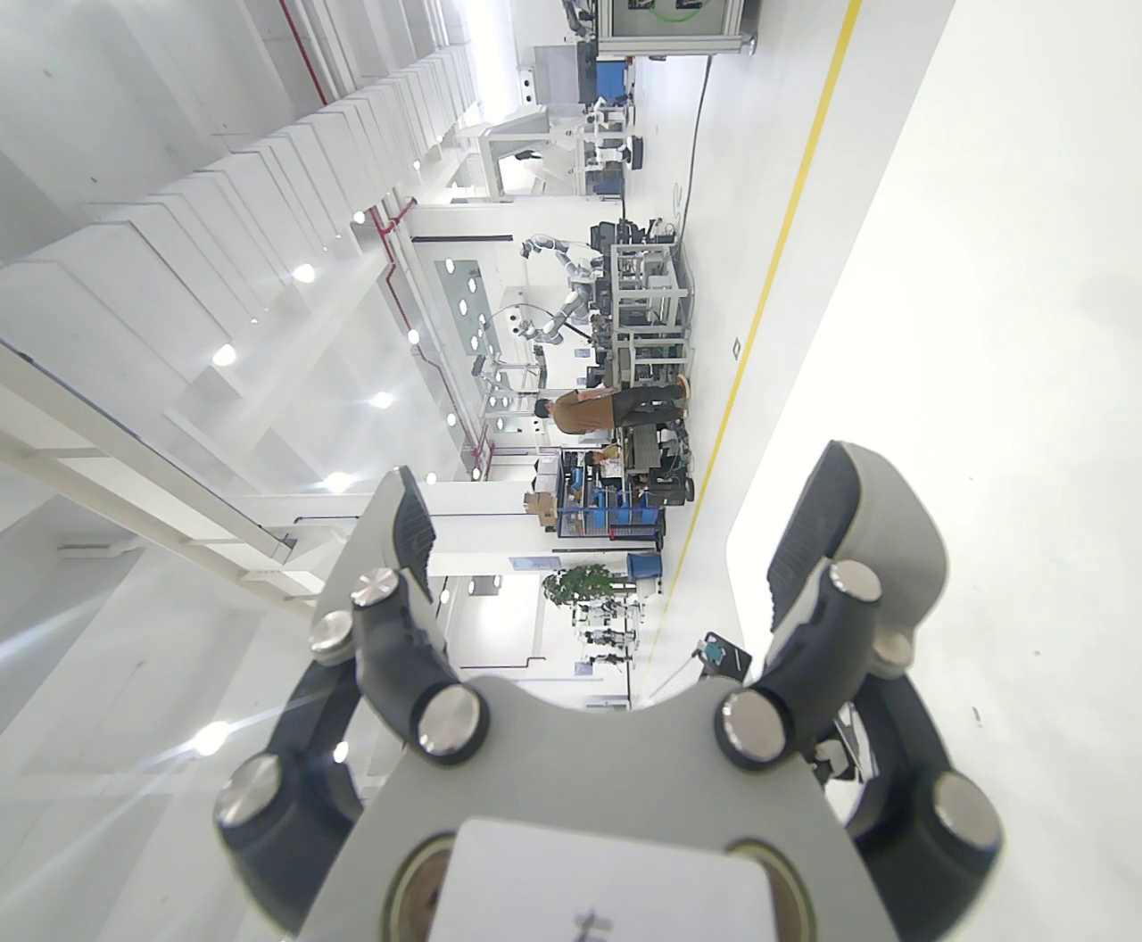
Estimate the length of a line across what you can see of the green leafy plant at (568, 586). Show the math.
Real span ~ 108.6 cm
Edge pixels: (544, 592), (611, 577)
Span in the image = sqrt((611 - 544)**2 + (592 - 577)**2) = 69 px
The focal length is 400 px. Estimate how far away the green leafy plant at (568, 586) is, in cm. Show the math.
Depth = focal length * real span / span in the image = 400 * 108.6 / 69 = 629.6 cm
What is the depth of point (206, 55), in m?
3.438
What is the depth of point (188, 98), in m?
3.355
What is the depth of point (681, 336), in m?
4.265
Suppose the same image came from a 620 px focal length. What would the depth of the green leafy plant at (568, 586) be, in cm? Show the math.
Depth = focal length * real span / span in the image = 620 * 108.6 / 69 = 975.8 cm
